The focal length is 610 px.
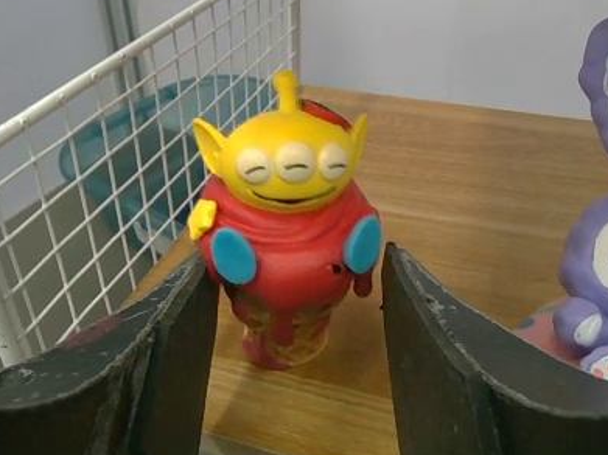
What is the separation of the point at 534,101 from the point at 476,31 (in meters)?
0.087

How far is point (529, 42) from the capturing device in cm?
54.1

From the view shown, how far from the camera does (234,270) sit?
4.96 inches

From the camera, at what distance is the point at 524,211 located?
0.211 metres

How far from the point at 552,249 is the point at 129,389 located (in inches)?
6.14

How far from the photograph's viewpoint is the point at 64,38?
2.208 feet

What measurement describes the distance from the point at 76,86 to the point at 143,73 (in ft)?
2.158

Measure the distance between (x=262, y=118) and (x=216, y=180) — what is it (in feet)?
0.056

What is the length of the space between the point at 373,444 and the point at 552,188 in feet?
0.416

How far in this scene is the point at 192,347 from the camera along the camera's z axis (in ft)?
0.375

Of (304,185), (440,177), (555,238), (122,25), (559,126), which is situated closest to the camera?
(304,185)

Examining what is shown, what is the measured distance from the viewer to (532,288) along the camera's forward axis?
0.594ft

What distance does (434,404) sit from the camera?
9.3 centimetres

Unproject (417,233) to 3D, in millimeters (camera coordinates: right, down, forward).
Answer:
(38, 2, 203)

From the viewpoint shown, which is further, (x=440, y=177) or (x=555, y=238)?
(x=440, y=177)

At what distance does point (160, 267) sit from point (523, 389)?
5.50 inches

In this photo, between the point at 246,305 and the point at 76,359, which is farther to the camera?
the point at 246,305

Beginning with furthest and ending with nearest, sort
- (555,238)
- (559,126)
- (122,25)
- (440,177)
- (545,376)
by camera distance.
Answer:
(122,25)
(559,126)
(440,177)
(555,238)
(545,376)

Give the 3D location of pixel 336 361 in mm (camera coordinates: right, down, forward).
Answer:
(9, 35, 162)

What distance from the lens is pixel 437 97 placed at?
0.610 metres

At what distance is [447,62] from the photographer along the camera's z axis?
1.925 ft

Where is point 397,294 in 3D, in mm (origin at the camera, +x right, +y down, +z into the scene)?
(19, 14, 128)

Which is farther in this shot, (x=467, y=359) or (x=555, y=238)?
(x=555, y=238)
